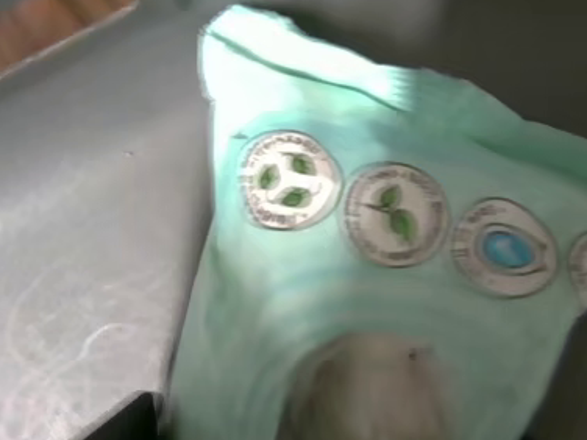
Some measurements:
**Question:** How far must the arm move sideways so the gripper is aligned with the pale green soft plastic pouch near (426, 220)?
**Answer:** Right 1.9 cm

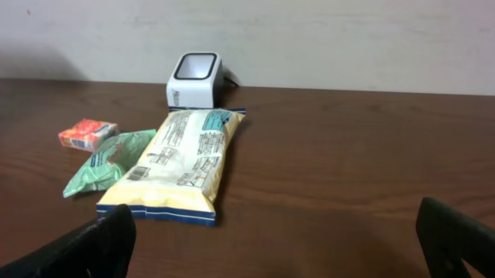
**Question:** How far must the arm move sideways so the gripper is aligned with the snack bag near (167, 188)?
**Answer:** Left 11.1 cm

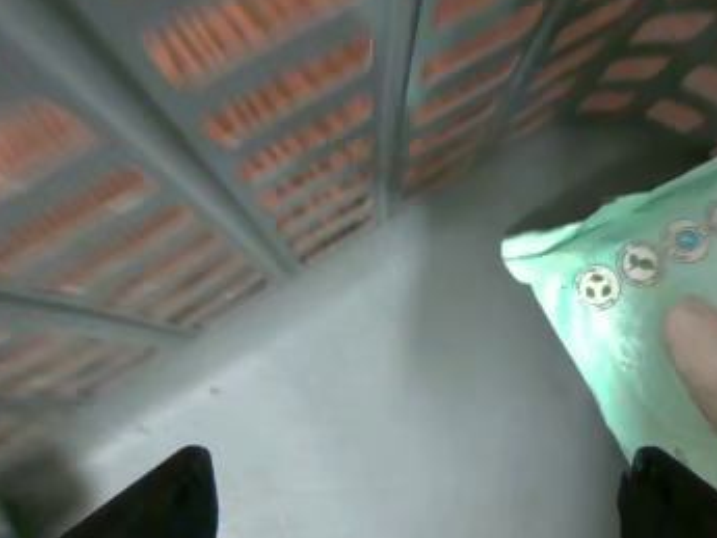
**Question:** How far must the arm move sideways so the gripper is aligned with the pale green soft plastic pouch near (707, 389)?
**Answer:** Right 9.2 cm

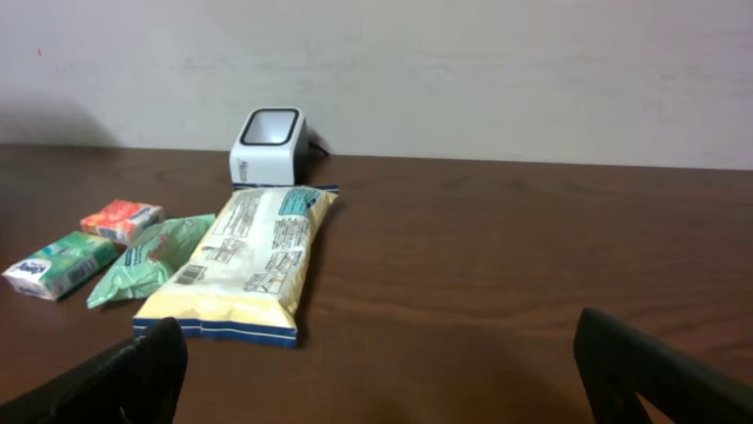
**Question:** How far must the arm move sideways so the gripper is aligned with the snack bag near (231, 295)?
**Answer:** Left 11.4 cm

